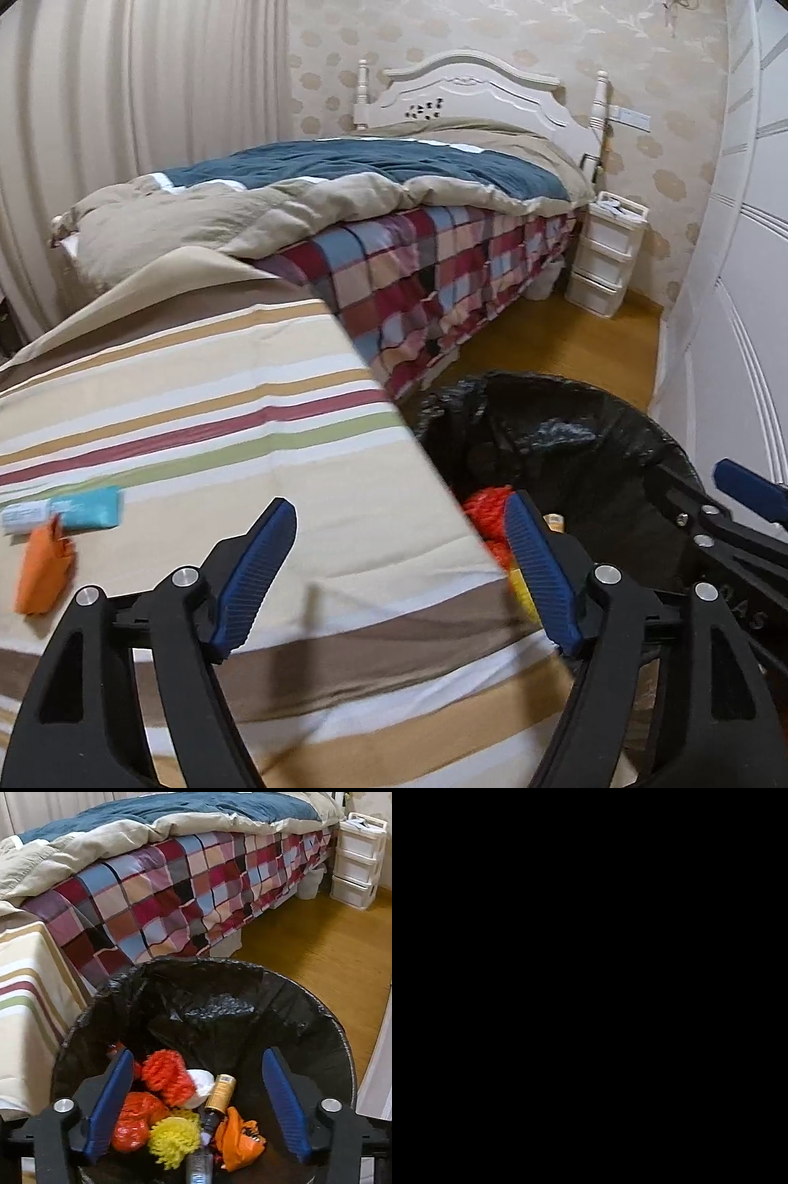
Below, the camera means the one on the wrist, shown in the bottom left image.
Question: The surface at (149,1055) — depth?
(A) 21.8 inches
(B) 12.4 inches
(C) 7.0 inches
Answer: (B)

Question: How far away does the amber bottle at (220,1090) sit from the point where this was shot?
(A) 11.4 inches
(B) 7.9 inches
Answer: (A)

Question: Judging by depth only, is the surface at (256,1139) nearer to the viewer than the surface at (179,924)?
(A) No
(B) Yes
Answer: (B)

Question: In this picture, how far from the camera is the surface at (74,1031)?
(A) 6.6 inches
(B) 9.9 inches
(C) 14.8 inches
(D) 22.1 inches
Answer: (B)

Question: The bin at (342,1049) — depth?
(A) 13.0 inches
(B) 5.1 inches
(C) 8.2 inches
(D) 3.2 inches
Answer: (C)

Question: what depth is the surface at (160,807) at
(A) 22.1 inches
(B) 45.1 inches
(C) 189.1 inches
(D) 92.4 inches
Answer: (A)

Question: Camera-to-surface at (208,834) range?
(A) 15.5 inches
(B) 25.0 inches
Answer: (B)

Question: Range to the surface at (333,1034)?
(A) 14.2 inches
(B) 8.7 inches
Answer: (B)

